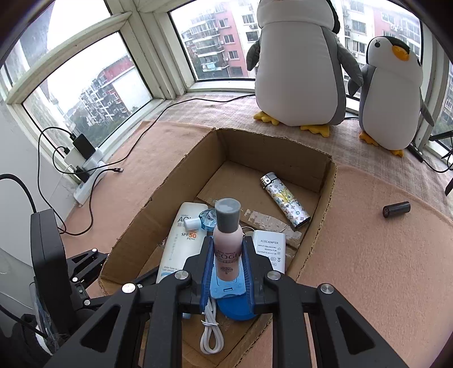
the lighter at pixel 284,204 aperture needed (inches) = 1
nearer the camera, the pink bottle at pixel 228,243 or the blanket at pixel 368,255 = pink bottle
the lighter at pixel 284,204 camera range (inches) = 8
